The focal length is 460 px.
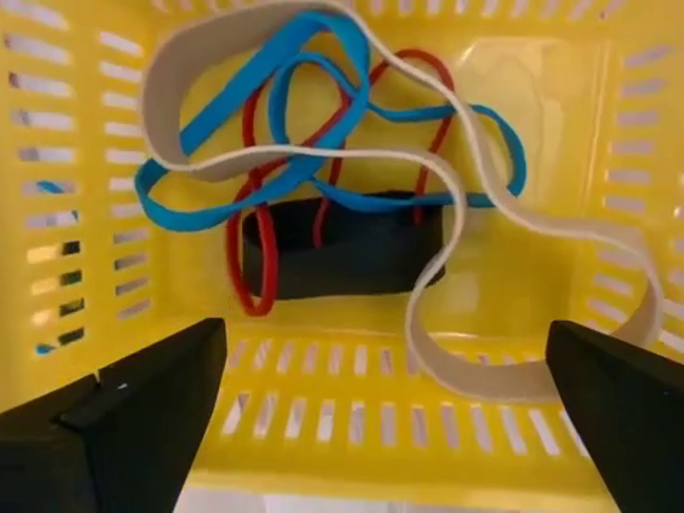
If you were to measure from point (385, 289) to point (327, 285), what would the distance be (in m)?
0.019

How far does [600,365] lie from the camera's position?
8.7cm

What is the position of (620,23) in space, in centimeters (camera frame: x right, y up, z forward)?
(8.0, 6.7, 13.0)

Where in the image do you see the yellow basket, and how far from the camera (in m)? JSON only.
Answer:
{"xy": [33, 214], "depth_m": 0.111}

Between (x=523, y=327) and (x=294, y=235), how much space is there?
8.1cm

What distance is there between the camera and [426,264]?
142mm

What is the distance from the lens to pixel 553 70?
13.7cm

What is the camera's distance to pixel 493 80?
138mm

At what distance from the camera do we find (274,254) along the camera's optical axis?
0.142 m

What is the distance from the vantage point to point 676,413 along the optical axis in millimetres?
70

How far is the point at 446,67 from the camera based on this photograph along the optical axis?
13.9 cm

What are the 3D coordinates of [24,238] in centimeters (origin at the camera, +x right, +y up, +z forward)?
(-7.4, 0.4, 10.8)

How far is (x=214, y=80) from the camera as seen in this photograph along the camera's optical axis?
15.1 centimetres

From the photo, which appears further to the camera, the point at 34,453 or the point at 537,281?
the point at 537,281

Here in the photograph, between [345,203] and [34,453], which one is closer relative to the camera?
[34,453]

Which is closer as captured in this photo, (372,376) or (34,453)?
(34,453)

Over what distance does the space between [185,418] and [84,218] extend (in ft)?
0.234
